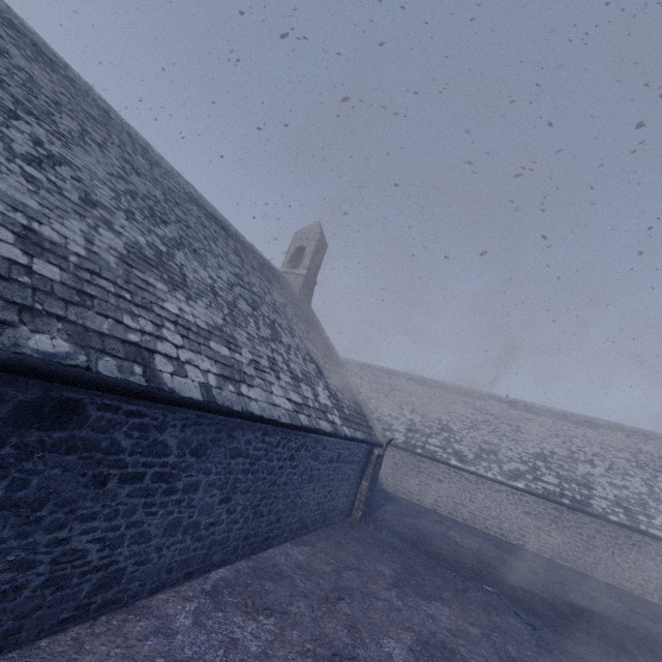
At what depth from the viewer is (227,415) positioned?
17.7 feet

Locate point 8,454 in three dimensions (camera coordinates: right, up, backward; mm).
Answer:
(-3029, -1162, -3111)

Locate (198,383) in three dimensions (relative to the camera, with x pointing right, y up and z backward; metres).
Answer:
(-2.01, -0.79, -5.02)

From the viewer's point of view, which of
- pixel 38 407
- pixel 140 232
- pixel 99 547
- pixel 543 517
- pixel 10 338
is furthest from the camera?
pixel 543 517

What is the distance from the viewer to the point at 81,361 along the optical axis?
3.43m

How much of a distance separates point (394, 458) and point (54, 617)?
20.2 m

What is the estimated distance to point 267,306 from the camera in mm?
10789

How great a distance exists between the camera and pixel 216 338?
6.41 meters

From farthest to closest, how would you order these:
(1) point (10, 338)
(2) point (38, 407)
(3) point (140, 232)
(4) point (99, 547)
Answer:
(3) point (140, 232)
(4) point (99, 547)
(2) point (38, 407)
(1) point (10, 338)

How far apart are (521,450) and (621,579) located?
705 centimetres

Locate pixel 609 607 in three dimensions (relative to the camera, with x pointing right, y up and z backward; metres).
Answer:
(10.21, -10.14, -12.12)

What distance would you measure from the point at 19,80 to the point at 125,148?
2.59 metres

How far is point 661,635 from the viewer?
1094 cm

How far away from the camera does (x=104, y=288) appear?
4.43 m

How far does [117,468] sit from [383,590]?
6651 millimetres

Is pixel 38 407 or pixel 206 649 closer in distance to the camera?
pixel 38 407

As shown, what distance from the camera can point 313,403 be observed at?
9273mm

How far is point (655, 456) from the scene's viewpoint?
67.2ft

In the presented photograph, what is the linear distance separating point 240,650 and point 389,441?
401 inches

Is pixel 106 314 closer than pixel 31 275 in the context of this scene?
No

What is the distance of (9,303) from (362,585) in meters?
8.23

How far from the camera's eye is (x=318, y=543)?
8938mm

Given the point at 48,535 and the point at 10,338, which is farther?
the point at 48,535
